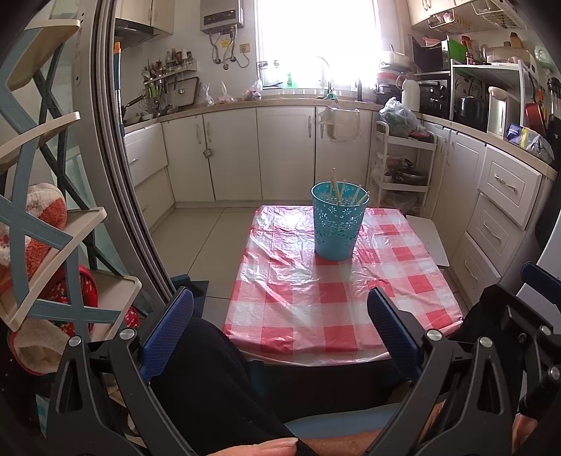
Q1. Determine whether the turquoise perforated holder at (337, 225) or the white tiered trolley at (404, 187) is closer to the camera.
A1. the turquoise perforated holder

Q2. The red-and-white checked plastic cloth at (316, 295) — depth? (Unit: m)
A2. 0.43 metres

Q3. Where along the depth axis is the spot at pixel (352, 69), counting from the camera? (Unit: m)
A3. 1.45 metres

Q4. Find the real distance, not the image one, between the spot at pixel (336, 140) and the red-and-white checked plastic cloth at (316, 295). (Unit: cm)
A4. 116 centimetres

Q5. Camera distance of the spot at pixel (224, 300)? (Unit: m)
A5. 0.95 metres

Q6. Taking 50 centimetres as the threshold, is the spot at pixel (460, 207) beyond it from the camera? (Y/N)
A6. Y

